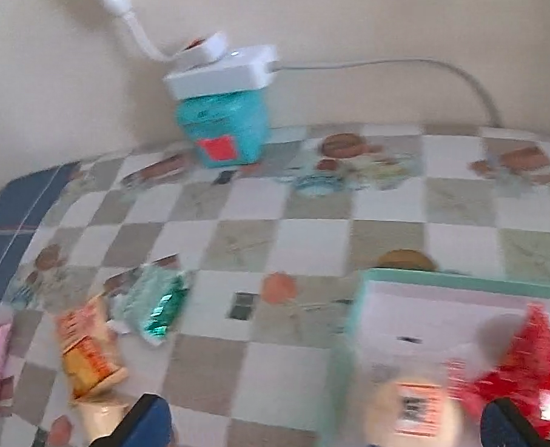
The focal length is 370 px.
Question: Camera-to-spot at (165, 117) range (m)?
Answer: Around 0.485 m

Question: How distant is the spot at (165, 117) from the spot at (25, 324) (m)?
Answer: Around 0.318 m

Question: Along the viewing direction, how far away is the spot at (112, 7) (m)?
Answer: Around 0.325 m

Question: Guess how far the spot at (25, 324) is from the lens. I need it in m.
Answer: Around 0.363 m

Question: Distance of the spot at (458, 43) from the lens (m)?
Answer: Around 0.321 m

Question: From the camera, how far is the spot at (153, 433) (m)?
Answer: Around 0.087 m

